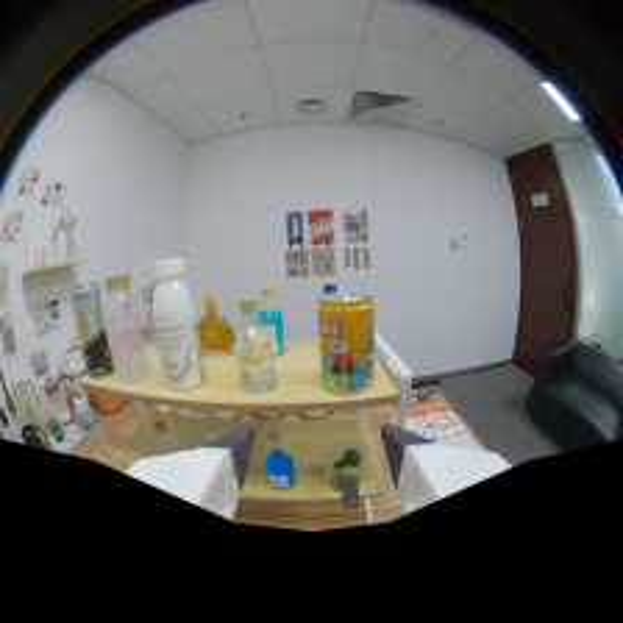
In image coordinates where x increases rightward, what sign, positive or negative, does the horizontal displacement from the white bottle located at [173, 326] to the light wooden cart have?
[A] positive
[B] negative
A
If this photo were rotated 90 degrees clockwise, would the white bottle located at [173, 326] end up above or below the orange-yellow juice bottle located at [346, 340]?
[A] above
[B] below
A
